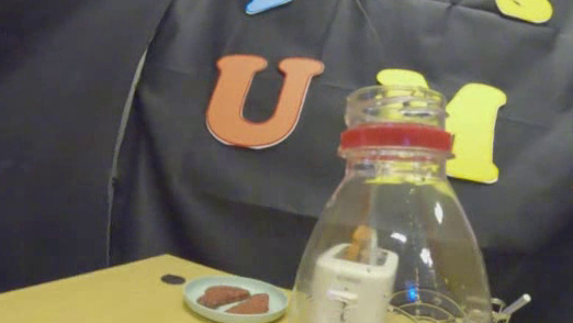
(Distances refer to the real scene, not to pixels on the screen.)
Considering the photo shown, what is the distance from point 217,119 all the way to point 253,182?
0.768ft

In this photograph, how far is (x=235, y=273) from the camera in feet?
2.890

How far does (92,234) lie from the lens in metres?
0.945

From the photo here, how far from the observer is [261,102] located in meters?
0.960

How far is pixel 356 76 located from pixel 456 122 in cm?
29.0

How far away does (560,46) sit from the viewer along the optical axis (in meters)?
0.774

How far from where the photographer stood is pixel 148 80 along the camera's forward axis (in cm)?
104.9

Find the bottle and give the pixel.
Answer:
[389,278]

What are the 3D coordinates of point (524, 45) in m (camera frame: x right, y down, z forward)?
(0.619, -0.413, 0.805)

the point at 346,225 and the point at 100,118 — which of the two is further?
the point at 100,118

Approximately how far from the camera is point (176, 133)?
39.50 inches

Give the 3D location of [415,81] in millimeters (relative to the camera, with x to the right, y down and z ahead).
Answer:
(313, -244, 864)

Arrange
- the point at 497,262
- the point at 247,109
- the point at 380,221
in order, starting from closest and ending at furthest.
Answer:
the point at 380,221
the point at 497,262
the point at 247,109

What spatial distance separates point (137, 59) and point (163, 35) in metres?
0.116

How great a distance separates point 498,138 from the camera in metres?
0.769

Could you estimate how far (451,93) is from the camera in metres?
0.831

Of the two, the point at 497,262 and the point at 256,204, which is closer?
the point at 497,262

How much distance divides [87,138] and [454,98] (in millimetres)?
1005
